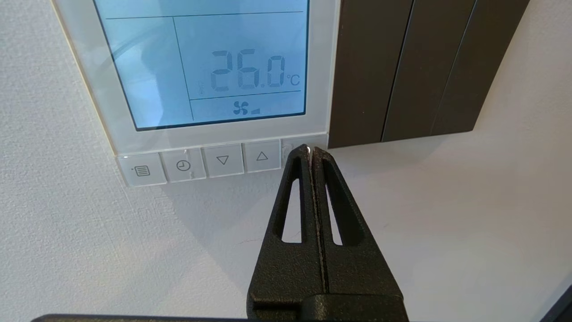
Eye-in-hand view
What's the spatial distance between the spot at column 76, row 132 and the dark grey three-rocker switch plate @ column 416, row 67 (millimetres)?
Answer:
141 millimetres or so.
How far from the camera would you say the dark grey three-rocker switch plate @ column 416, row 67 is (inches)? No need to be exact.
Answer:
The dark grey three-rocker switch plate @ column 416, row 67 sits about 5 inches away.
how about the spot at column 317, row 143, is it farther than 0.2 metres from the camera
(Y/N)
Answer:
N.
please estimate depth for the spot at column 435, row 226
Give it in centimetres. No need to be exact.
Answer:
The camera is 19 centimetres from the spot at column 435, row 226.
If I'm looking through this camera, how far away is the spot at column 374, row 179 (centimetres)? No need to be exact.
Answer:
I'd estimate 16 centimetres.
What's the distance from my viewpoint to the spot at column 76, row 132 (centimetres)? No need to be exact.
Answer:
12 centimetres.
